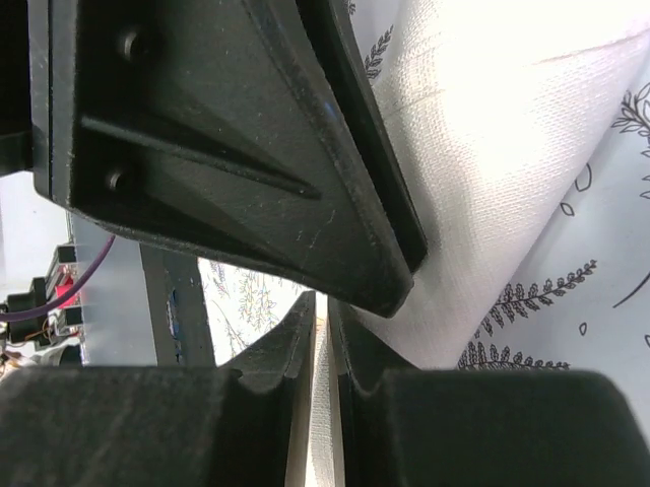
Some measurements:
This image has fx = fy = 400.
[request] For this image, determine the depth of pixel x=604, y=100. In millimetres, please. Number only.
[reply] 88
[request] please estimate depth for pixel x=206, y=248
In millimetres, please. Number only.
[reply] 90
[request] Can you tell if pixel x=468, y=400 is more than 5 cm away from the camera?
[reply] No.
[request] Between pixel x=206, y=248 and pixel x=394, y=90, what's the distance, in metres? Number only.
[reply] 0.063
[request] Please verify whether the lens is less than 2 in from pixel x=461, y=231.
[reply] No.
